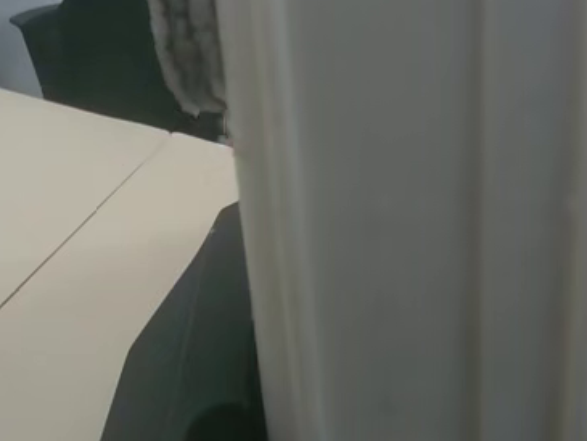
Operator: Camera-to-point at (188, 4) range? Round it.
Robot: roughly 6 centimetres
Operator: Estimate how far from the lens the point at (224, 342) is. Round it.
Robot: roughly 7 centimetres
Operator: How distant is the point at (251, 412) from the point at (190, 276)? Round it.
Robot: roughly 2 centimetres
Operator: Estimate the distance from the camera to the point at (251, 412). Round it.
Robot: roughly 6 centimetres
Operator: Find the depth of the point at (264, 404). Round it.
Robot: roughly 6 centimetres
